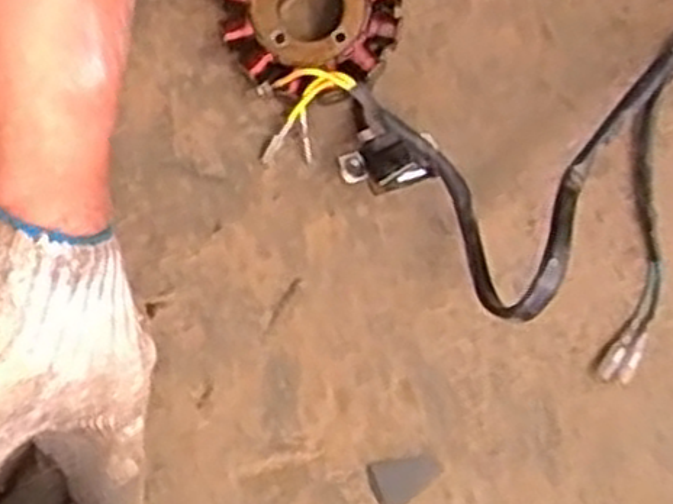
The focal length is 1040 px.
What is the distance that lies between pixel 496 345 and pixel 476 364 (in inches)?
0.53

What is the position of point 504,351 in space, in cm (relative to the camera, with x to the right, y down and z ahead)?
(7.5, 4.4, 48.6)

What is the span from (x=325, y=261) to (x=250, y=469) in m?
0.10

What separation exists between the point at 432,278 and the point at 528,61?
4.92 inches

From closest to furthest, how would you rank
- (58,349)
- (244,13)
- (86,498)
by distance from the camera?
(58,349)
(86,498)
(244,13)

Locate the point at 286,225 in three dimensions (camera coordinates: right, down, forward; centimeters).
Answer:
(-2.4, -1.3, 48.8)

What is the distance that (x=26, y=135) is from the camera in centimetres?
32.9

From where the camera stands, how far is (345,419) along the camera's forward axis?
0.47m

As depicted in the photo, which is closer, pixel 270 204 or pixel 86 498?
pixel 86 498

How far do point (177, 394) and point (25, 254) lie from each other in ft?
0.49

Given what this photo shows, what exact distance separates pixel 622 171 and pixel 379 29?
13.8 centimetres

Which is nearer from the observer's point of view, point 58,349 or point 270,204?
point 58,349

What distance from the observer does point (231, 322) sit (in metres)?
0.47

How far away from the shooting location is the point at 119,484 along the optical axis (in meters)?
0.39

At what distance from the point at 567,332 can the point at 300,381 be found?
0.12 metres

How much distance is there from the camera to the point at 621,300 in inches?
19.60

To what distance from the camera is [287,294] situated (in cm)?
47.8

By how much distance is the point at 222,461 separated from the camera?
1.503 ft

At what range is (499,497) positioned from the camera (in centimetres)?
46.8

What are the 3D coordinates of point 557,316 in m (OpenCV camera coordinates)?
(0.101, 0.029, 0.494)

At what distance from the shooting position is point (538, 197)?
503 mm

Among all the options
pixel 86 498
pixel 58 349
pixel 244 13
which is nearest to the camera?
pixel 58 349

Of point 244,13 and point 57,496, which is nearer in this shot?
point 57,496
